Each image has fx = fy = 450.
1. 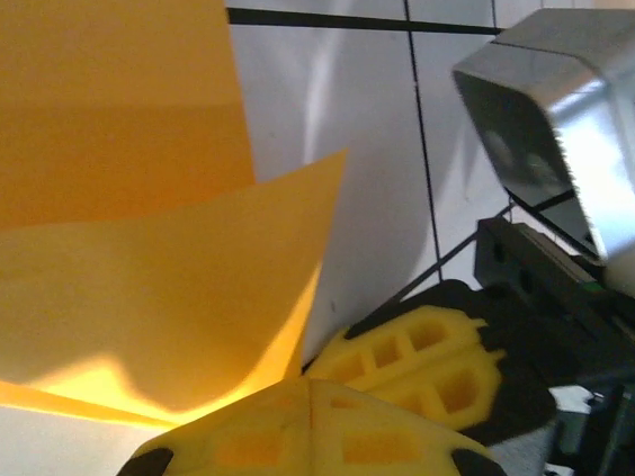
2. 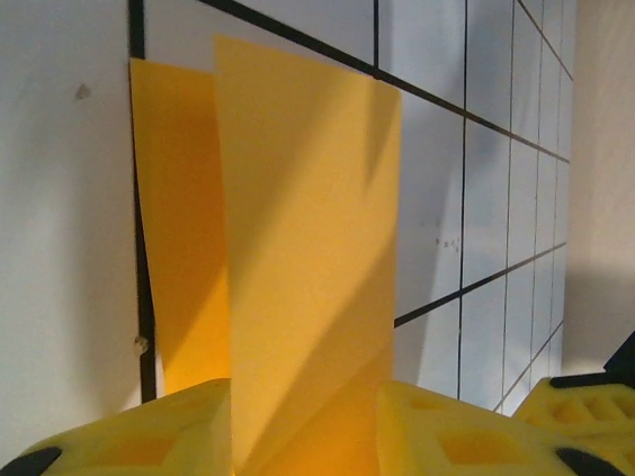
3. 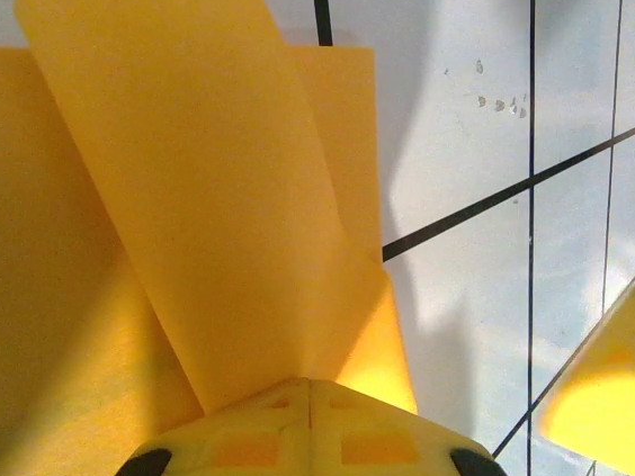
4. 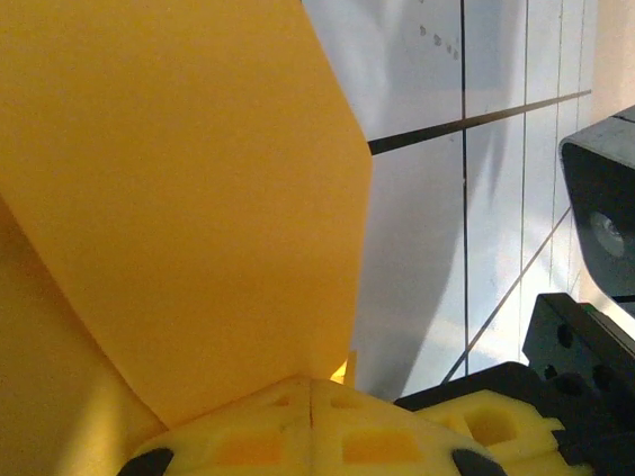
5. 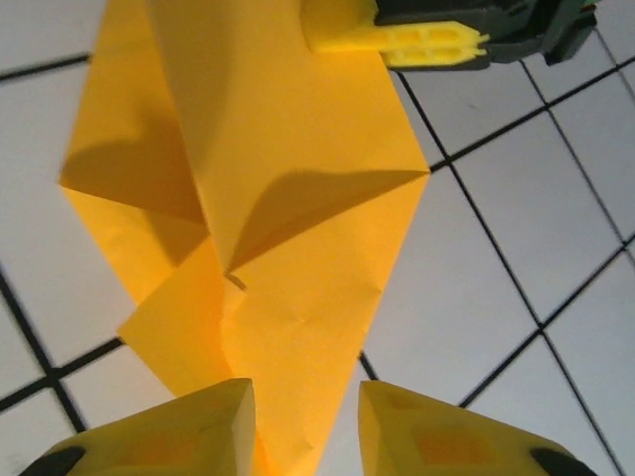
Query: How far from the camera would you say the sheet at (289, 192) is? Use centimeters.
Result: 15.4 cm
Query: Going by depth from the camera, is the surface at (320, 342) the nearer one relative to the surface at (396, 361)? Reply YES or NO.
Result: YES
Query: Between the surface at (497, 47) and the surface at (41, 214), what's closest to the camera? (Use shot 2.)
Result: the surface at (41, 214)
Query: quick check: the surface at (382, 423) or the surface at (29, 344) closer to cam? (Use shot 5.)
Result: the surface at (382, 423)
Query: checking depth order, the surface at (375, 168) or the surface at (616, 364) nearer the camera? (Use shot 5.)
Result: the surface at (375, 168)
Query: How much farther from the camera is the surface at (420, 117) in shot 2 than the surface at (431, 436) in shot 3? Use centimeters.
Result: 13.4 cm
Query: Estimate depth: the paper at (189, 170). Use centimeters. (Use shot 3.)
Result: 6.7 cm
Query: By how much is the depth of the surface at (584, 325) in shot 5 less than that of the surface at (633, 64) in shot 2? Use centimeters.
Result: 31.5 cm
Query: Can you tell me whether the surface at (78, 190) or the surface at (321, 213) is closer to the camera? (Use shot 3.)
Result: the surface at (78, 190)
